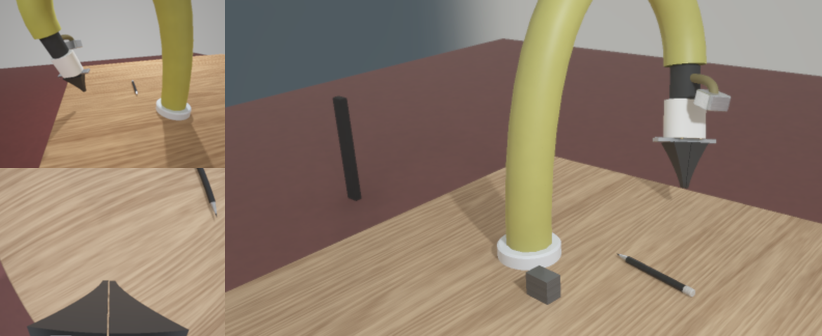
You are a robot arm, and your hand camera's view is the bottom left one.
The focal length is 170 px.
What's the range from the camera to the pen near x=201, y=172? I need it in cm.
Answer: Close to 19.8 cm.
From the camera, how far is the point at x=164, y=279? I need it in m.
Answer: It's roughly 0.185 m from the lens.
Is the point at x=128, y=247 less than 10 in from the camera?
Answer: Yes.
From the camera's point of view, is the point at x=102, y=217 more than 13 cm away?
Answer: Yes.
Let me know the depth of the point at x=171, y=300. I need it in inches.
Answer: Its depth is about 7.3 in.
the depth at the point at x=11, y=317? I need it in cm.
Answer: About 87.8 cm.
